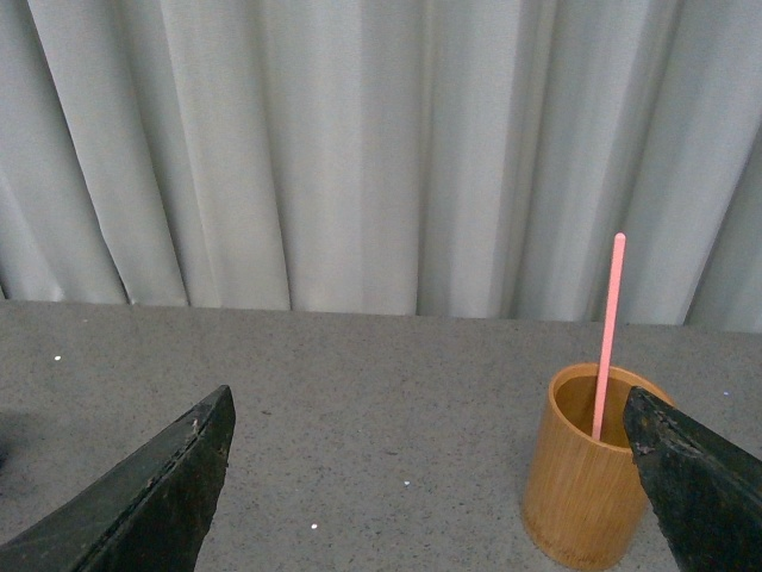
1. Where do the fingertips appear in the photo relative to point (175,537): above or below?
Above
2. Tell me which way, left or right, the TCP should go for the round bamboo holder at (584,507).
Right
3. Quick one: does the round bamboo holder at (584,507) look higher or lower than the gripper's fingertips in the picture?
Lower
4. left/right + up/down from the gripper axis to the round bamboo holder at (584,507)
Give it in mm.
Right by 126 mm, down by 210 mm
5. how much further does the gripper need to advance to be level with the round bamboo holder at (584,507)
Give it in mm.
About 123 mm
